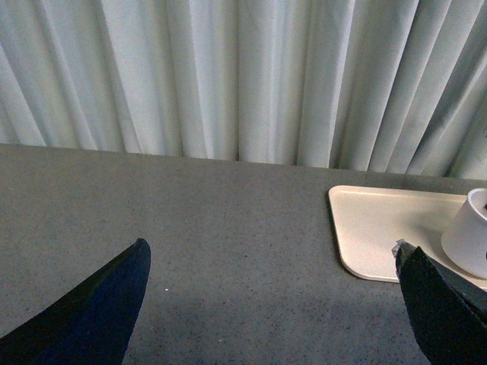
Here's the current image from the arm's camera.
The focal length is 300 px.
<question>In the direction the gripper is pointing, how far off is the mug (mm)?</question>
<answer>The mug: 211 millimetres.</answer>
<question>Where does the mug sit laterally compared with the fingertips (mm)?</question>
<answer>Roughly 265 millimetres right for the mug.</answer>
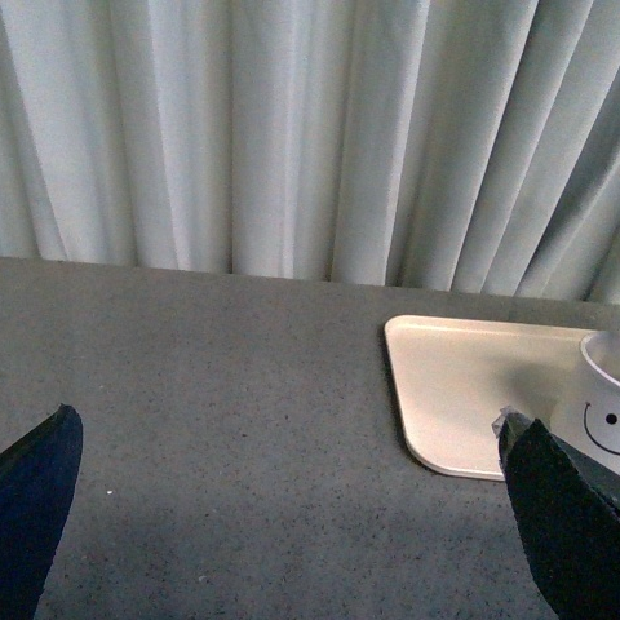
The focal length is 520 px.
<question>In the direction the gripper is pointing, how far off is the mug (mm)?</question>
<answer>The mug: 208 millimetres.</answer>
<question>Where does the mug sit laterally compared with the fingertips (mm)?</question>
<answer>Roughly 255 millimetres right for the mug.</answer>
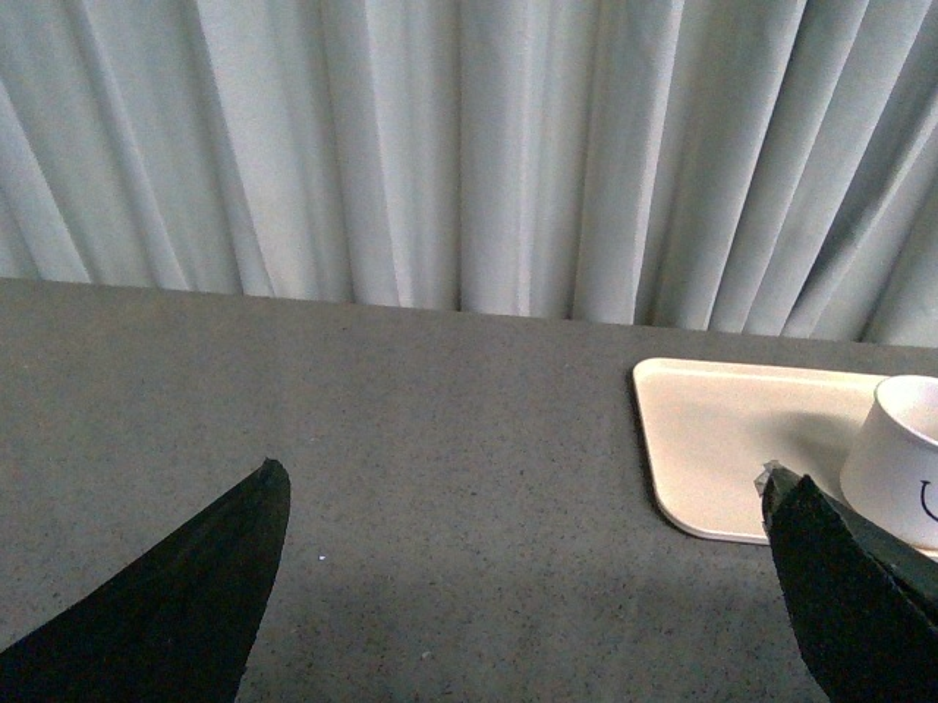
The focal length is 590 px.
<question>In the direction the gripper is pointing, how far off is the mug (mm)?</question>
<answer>The mug: 205 millimetres.</answer>
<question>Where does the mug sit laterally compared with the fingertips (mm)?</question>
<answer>Roughly 258 millimetres right for the mug.</answer>
